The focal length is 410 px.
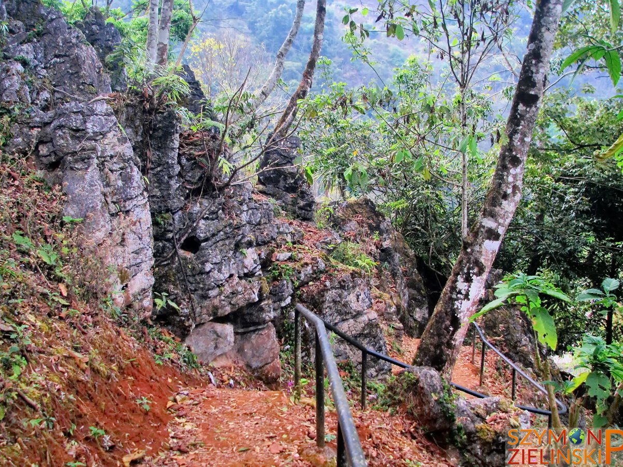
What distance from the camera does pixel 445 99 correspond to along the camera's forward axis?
635 centimetres

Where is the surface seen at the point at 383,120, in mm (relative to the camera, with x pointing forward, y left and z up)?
(7632, -1357, 2130)

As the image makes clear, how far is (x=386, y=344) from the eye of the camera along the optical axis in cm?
798

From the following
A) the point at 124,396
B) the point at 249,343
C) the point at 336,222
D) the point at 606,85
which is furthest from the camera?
the point at 606,85

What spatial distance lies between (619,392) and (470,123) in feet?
21.3

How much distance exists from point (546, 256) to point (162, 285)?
10.3m

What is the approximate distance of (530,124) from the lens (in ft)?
14.8

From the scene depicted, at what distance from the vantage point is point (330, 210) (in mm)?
10184

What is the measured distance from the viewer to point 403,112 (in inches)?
273

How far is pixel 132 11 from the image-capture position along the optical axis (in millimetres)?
13468

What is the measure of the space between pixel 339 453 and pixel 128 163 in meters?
4.29

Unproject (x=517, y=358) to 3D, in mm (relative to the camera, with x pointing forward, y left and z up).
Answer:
(9727, -4909, -2978)

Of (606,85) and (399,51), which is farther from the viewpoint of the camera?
(606,85)

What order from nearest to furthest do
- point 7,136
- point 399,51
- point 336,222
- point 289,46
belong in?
point 7,136 < point 289,46 < point 336,222 < point 399,51

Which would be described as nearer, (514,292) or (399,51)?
(514,292)

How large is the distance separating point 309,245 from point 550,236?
726 centimetres

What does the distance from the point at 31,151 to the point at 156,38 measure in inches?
124

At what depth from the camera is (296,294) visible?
681 centimetres

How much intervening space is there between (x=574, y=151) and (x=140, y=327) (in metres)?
11.3

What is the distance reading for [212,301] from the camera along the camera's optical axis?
221 inches

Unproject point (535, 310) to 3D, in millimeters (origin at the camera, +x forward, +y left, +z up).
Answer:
(2095, -1148, -393)

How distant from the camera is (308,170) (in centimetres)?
543

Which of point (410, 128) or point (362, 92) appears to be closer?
point (362, 92)
